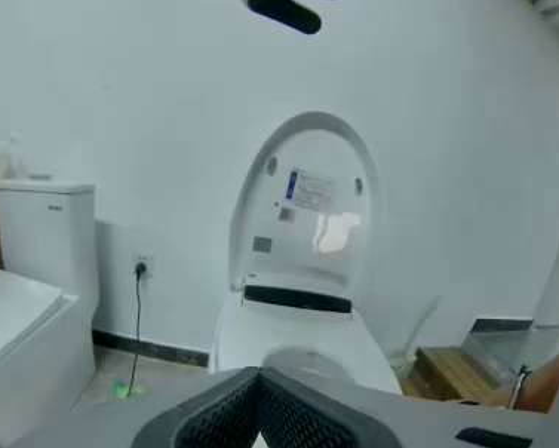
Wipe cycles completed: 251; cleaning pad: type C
- Please tell me the depth of the upright white oval toilet lid at (x=306, y=201) as seen from the camera. A rough figure will do. Use a full sentence.
- The image puts the upright white oval toilet lid at (x=306, y=201) at a depth of 64 centimetres.
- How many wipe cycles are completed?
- 251 wipe cycles are completed.
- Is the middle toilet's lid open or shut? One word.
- Open
- Estimate the distance between the camera and point (x=147, y=64). A rough figure will do. Tell me briefly.
- The image puts point (x=147, y=64) at a depth of 58 centimetres.
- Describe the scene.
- A white toilet stands against a plain white wall, with part of another white toilet to its left. A black plug and cord hang from a wall outlet between them. On the right are a brown slatted wooden item and part of a person's arm with something around the wrist.
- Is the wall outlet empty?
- No, a black plug is in it.
- Point (x=421, y=135) — depth? A rough figure will do. Tell me briefly.
- Point (x=421, y=135) appears at a camera distance of 73 centimetres.
